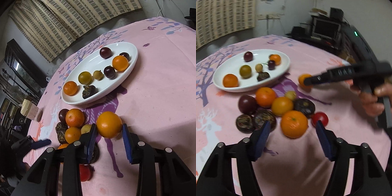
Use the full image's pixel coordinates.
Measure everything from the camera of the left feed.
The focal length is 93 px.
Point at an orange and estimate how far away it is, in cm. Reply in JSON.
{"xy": [109, 125], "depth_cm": 11.2}
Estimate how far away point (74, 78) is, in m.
0.320
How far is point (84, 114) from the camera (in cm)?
20.6
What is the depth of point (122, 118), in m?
0.152
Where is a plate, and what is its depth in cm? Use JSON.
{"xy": [133, 63], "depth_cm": 16.3}
